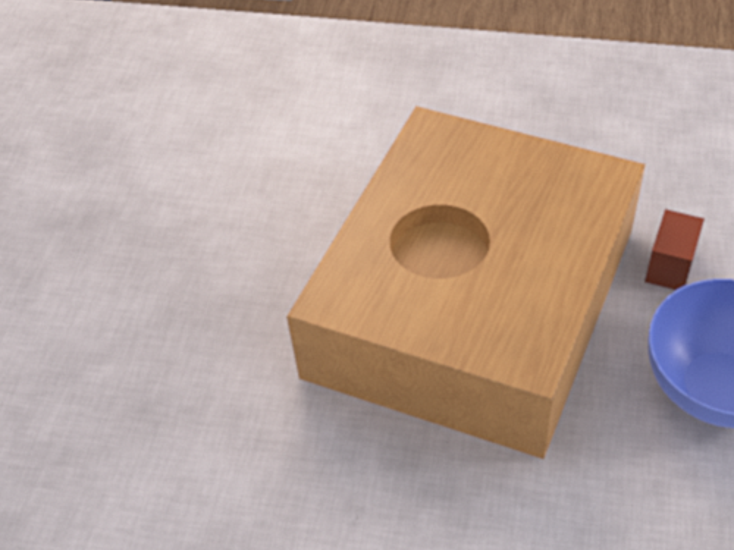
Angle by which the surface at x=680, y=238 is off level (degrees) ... 0
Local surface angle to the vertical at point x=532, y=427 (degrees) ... 0
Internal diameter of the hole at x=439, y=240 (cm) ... 5
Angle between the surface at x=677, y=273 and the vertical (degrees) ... 0
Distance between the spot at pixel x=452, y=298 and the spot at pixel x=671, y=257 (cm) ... 13
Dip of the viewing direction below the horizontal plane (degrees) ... 49
